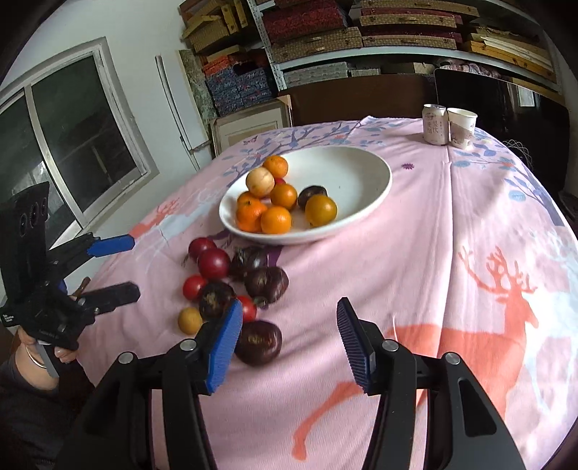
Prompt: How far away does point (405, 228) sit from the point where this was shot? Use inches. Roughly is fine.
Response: 9 in

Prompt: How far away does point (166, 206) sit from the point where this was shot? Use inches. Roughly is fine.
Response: 19 in

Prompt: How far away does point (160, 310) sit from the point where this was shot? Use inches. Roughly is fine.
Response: 9 in

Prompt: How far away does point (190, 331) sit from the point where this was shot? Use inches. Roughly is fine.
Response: 8 in

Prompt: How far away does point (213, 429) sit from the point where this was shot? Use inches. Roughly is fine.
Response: 5 in

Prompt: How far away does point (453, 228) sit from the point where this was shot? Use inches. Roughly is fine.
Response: 8 in

